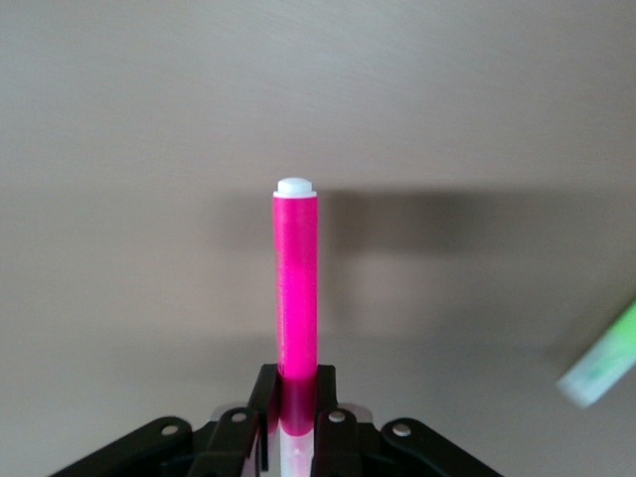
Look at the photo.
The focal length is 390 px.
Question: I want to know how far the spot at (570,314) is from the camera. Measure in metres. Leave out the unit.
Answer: 0.168

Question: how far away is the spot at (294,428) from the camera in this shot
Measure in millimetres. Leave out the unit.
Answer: 140

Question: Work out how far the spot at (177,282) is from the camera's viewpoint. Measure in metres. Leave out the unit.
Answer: 0.188

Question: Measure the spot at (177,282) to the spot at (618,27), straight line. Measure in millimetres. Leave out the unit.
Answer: 206

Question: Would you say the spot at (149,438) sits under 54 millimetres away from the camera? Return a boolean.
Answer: False

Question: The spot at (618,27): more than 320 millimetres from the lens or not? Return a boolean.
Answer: False

